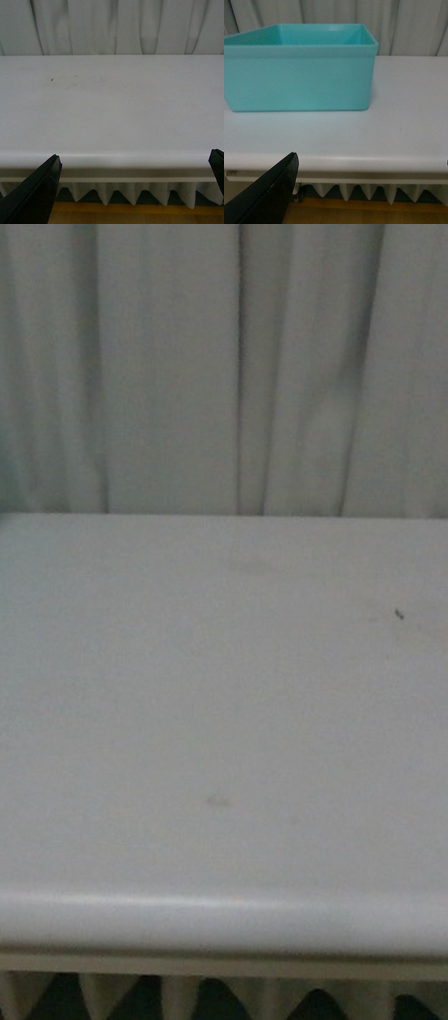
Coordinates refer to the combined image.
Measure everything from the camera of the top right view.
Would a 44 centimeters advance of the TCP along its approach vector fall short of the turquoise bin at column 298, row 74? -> no
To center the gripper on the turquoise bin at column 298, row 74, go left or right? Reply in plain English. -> To line up with the turquoise bin at column 298, row 74, the gripper must shift left.
